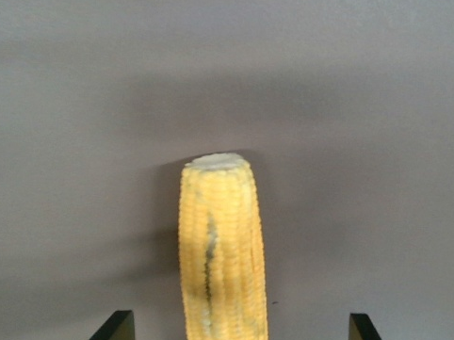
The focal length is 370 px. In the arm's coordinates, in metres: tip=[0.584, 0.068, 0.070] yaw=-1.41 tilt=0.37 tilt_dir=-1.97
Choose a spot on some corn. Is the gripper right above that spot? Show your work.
Corn: pixel (224, 281)
Spot straight below the gripper: (228, 284)
Error right in the image ≈ -0.003 m
Error up in the image ≈ 0.002 m
Image right, in the arm's axes = (cos(yaw), sin(yaw)) = (cos(-1.41), sin(-1.41)) = (0.160, -0.987)
Image up, in the arm's axes = (-sin(yaw), cos(yaw)) = (0.987, 0.160)
Move = error right * image right + error up * image up = -0.003 * (0.160, -0.987) + 0.002 * (0.987, 0.160) = (0.001, 0.003) m
Target = tip + move = (0.584, 0.068) + (0.001, 0.003) = (0.585, 0.071) m
Distance to move = sqrt(0.001^2 + 0.003^2) = 0.003 m
Lined up (within 0.02 m)? 0.003 < 0.02, so yes
